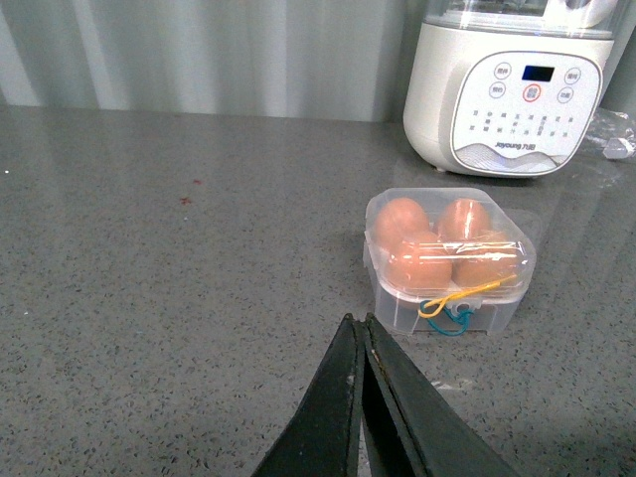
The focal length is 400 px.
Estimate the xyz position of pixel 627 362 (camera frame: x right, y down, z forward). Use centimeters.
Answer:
(19.4, 7.4, 24.6)

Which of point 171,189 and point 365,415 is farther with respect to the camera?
point 171,189

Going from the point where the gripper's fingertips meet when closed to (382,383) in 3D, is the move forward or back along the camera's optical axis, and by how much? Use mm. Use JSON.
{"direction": "back", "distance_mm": 27}

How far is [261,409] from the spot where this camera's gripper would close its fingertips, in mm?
128

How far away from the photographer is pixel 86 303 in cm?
27.0

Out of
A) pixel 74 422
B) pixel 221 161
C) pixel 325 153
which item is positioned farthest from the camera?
pixel 325 153

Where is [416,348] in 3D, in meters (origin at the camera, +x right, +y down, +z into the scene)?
(0.062, 0.065, 0.248)

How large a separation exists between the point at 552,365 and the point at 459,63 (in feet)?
1.07

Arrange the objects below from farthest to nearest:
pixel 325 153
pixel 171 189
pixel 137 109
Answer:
1. pixel 137 109
2. pixel 325 153
3. pixel 171 189

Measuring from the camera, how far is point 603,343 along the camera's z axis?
26.0 centimetres

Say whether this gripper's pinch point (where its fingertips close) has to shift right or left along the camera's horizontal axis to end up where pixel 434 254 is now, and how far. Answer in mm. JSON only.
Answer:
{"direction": "right", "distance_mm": 61}

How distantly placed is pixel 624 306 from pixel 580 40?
28.0 centimetres

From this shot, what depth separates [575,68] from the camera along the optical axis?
0.40 meters

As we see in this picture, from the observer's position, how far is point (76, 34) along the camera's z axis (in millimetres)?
622

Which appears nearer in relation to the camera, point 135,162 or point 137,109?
point 135,162

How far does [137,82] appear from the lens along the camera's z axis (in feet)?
2.18

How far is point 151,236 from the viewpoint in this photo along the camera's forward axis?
13.71 inches

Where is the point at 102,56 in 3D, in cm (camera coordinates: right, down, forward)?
(-35.0, -30.8, 64.2)

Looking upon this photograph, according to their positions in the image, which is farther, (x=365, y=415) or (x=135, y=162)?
(x=135, y=162)

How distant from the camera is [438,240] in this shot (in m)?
0.24

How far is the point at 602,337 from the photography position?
265 millimetres

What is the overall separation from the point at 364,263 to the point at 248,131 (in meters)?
0.40

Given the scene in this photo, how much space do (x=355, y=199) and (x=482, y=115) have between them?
16.5 cm

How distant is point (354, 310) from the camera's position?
275 mm

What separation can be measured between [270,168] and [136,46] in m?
0.35

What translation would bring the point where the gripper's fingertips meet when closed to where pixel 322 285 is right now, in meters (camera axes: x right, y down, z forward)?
(-0.005, 0.009, 0.197)

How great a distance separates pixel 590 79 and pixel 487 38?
11.5 centimetres
